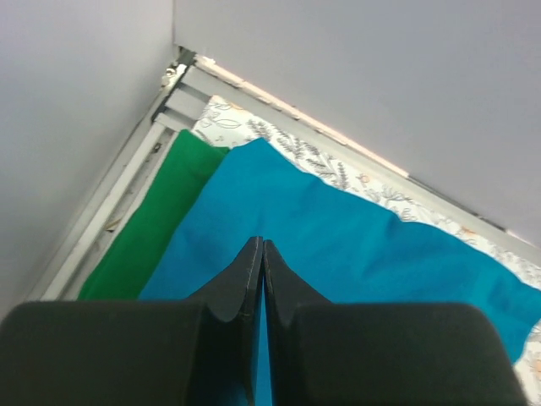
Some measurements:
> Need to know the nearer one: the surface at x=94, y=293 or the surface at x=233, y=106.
The surface at x=94, y=293
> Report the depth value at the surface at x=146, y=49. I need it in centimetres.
Roughly 23.7 centimeters
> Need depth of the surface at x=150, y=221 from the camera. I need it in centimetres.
Roughly 21.2 centimeters
